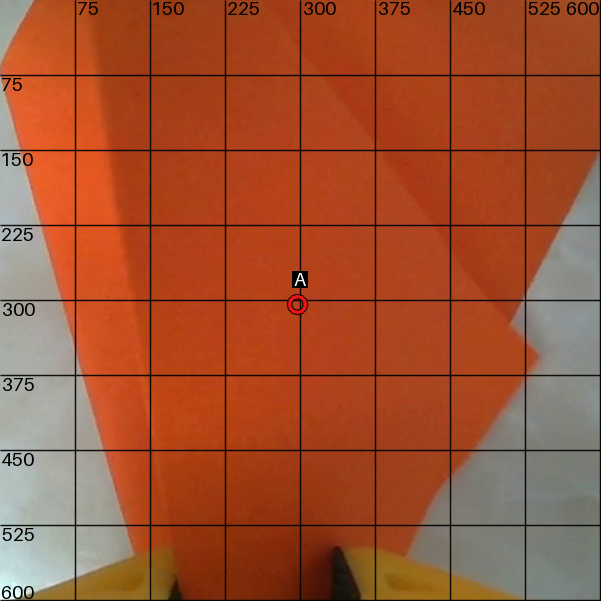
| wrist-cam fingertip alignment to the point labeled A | Right 0.4 centimeters; up 3.5 centimeters. |
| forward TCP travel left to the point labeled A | 1.7 centimeters. |
